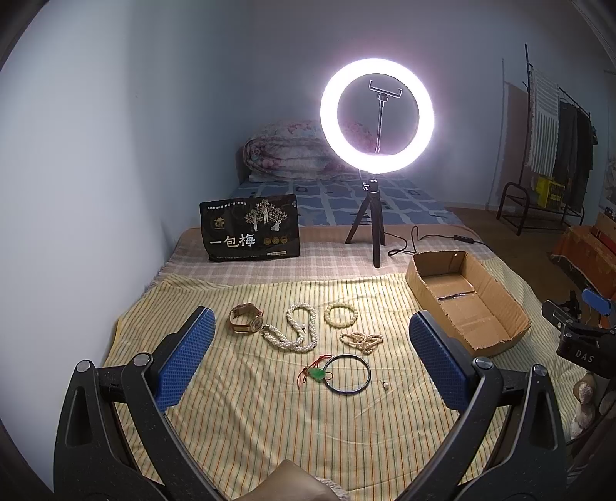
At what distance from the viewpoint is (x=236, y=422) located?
233mm

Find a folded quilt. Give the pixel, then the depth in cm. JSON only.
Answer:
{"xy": [289, 154], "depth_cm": 118.4}

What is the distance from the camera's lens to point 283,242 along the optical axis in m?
0.56

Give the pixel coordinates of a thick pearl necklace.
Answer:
[313, 329]

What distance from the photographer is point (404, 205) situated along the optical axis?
964mm

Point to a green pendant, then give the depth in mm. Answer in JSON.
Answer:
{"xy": [318, 373], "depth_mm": 306}

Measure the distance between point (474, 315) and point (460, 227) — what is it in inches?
18.79

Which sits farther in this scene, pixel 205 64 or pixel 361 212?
pixel 205 64

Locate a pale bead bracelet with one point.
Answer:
(341, 316)

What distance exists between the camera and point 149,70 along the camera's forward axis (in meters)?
0.37

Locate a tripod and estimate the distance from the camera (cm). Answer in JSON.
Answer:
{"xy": [375, 221], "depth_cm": 54.4}

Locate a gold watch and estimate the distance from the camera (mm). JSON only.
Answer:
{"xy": [246, 317], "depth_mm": 406}

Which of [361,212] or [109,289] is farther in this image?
[361,212]

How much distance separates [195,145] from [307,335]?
0.71 m

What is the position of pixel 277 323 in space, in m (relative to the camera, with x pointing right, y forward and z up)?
(-0.056, 0.396, -0.140)

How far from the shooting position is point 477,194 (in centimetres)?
177.8

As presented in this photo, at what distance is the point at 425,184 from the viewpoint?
5.824ft

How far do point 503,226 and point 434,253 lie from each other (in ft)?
5.68

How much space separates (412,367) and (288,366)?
0.19m

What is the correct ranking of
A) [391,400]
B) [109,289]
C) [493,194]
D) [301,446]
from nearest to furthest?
[301,446] < [391,400] < [109,289] < [493,194]

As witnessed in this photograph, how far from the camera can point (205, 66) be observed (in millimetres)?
671

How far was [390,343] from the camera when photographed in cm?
35.0

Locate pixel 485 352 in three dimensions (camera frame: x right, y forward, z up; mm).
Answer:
(263, 252, -163)
